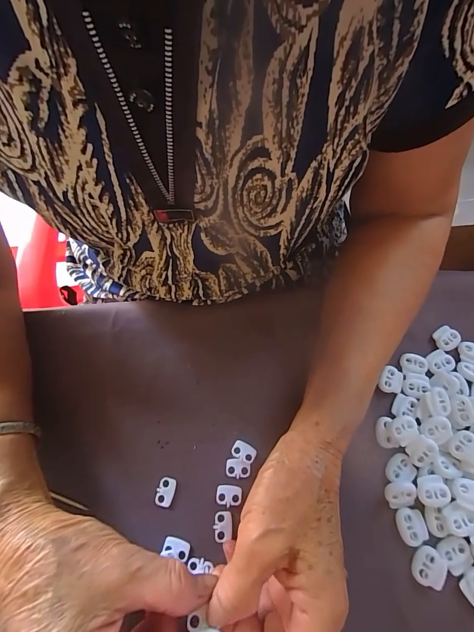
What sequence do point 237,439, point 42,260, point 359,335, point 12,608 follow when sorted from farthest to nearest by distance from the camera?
point 42,260
point 237,439
point 359,335
point 12,608

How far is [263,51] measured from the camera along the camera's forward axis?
0.439ft

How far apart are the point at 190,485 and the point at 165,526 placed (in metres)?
0.031

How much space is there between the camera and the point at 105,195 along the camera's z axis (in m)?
0.196

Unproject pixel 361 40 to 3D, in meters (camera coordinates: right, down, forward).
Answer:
(0.055, -0.123, 0.133)

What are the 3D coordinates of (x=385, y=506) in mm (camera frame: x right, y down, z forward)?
(108, 137, 238)

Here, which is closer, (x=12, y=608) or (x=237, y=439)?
(x=12, y=608)

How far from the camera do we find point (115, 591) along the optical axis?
0.172 m

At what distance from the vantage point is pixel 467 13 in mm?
136

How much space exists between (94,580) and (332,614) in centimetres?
11.8

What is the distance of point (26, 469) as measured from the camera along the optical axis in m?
0.212

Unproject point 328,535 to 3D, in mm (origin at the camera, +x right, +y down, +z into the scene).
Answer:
(49, 116, 176)

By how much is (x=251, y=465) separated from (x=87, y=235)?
21.1 cm

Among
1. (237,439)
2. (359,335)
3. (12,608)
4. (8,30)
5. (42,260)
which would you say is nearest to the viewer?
(8,30)

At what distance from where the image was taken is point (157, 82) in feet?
0.471

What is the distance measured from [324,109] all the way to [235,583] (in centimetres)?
24.5

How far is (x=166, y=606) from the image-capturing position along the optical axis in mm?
178

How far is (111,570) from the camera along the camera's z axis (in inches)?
6.91

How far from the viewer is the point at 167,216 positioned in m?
0.213

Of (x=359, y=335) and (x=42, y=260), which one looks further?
(x=42, y=260)

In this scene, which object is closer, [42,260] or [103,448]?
[103,448]

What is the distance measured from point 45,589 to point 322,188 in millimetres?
258

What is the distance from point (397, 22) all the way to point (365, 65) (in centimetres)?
2.1
